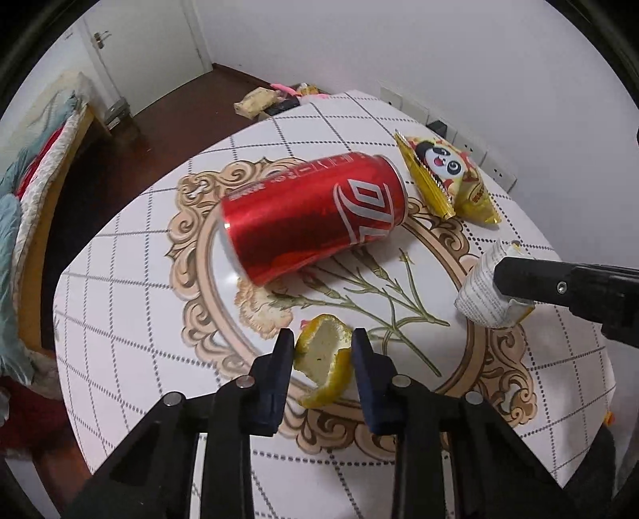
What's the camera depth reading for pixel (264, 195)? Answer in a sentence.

From where the picture was taken, pixel (264, 195) is about 135 millimetres away.

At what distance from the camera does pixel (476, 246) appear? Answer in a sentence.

The photo places pixel (476, 246) at a depth of 184 millimetres.

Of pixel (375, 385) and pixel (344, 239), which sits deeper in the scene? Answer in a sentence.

Checking pixel (375, 385) against pixel (344, 239), the farther from the camera turns out to be pixel (344, 239).

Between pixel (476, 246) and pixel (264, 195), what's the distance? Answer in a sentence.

Taking depth into account, pixel (476, 246) and pixel (264, 195) are 177 millimetres apart.

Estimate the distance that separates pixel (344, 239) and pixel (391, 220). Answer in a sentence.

The straight-line distance between pixel (344, 239) and pixel (391, 220) is 34 millimetres.

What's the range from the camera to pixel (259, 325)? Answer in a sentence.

The depth at pixel (259, 325) is 171 millimetres.

